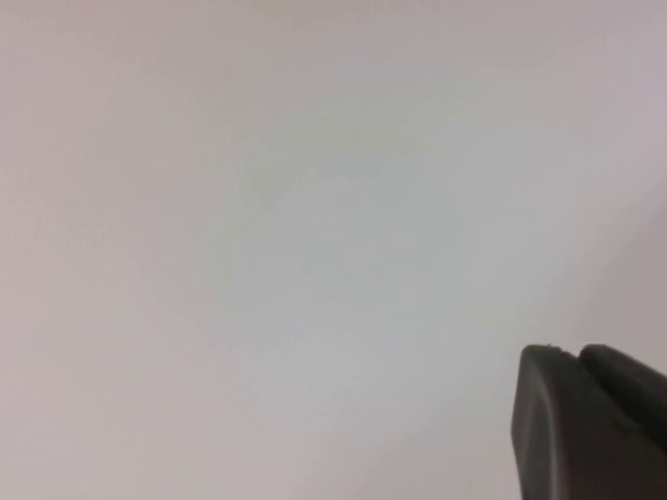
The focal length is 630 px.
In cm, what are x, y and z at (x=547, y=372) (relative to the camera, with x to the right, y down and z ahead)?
(3.3, 1.7, 9.7)

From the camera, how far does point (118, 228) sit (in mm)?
551

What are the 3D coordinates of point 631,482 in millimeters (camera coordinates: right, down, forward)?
(31, 23, 66)

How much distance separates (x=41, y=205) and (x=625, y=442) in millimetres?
552

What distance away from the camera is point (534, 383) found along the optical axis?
97mm

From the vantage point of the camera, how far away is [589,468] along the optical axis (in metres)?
0.069

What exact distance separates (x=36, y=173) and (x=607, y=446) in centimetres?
55.1

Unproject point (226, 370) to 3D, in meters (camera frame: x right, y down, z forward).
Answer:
(-0.094, 0.096, 0.574)

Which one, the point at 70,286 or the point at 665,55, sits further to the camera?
the point at 70,286

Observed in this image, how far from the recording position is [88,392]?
575 mm

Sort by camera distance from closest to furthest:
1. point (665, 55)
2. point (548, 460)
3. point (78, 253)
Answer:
point (548, 460)
point (665, 55)
point (78, 253)

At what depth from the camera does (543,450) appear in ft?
0.247

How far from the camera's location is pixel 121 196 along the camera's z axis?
54.6cm

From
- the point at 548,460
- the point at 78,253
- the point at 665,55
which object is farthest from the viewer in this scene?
the point at 78,253

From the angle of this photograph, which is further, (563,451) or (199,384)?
(199,384)

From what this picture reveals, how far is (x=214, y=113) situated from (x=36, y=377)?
0.285 meters

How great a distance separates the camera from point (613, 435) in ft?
0.256

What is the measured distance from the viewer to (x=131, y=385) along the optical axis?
1.887 ft

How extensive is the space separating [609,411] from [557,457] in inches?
0.69

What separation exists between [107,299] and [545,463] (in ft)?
1.763

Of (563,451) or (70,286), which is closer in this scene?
(563,451)

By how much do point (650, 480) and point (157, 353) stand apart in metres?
0.541

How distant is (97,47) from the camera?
505 millimetres
